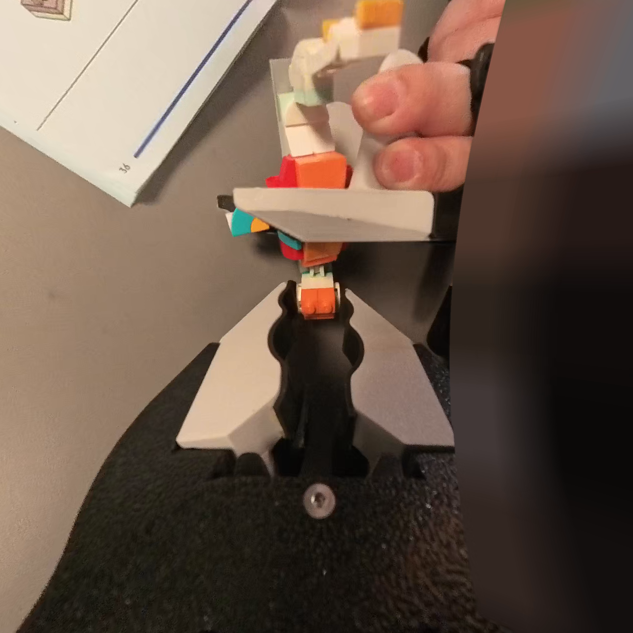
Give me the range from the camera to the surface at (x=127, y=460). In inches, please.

Its depth is about 2.3 in.

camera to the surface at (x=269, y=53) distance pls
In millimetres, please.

Its depth is about 133 mm.

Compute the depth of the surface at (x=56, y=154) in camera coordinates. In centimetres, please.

Close to 9.2 cm.

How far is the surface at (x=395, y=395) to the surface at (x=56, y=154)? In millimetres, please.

Estimated: 139 mm.

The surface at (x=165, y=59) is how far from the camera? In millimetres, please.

It's 102 mm away.

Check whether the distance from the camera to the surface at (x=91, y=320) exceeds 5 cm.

yes

